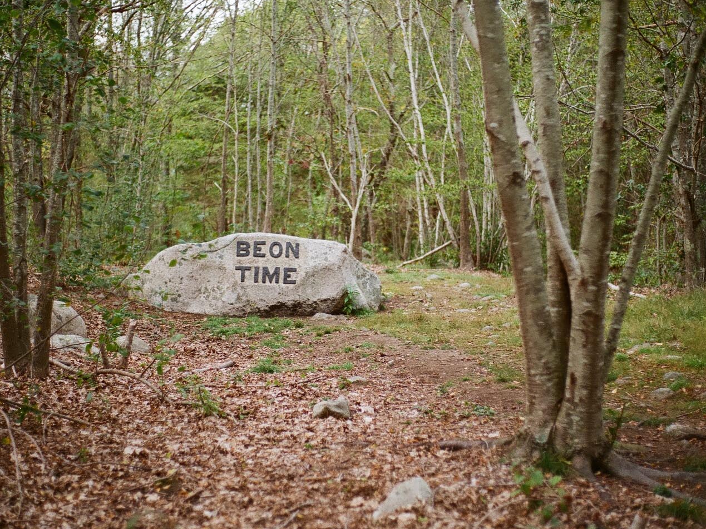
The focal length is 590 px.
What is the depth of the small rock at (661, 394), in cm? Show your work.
Edges: (650, 397), (673, 391)
True size ≈ 21.1 cm
Size in pixels = sqrt((673 - 650)^2 + (397 - 391)^2) = 24 px
Distance = focal length * true size / size in pixels = 590 * 21.1 / 24 = 518.7 cm
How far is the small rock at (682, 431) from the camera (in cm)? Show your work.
Edges: (664, 429), (696, 431)
True size ≈ 23.0 cm
Size in pixels = sqrt((696 - 664)^2 + (431 - 429)^2) = 32 px
Distance = focal length * true size / size in pixels = 590 * 23.0 / 32 = 424.1 cm
